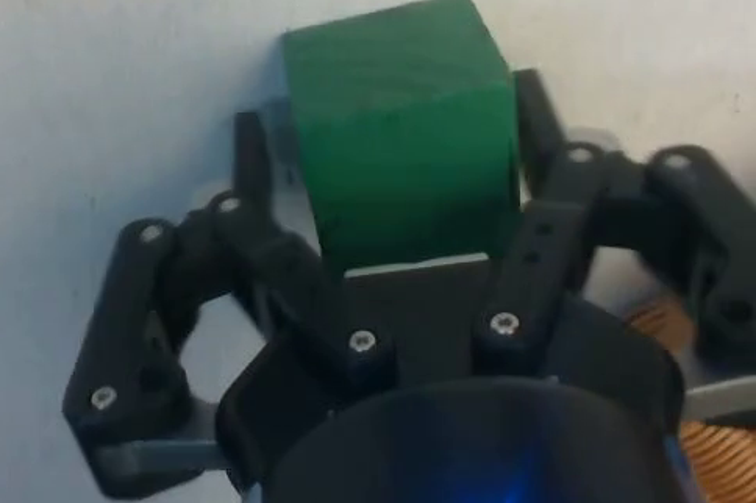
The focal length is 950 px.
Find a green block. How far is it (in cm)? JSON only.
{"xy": [403, 100], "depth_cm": 20.8}
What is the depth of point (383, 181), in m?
0.22
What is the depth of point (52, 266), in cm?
29.1
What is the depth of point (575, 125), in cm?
27.1
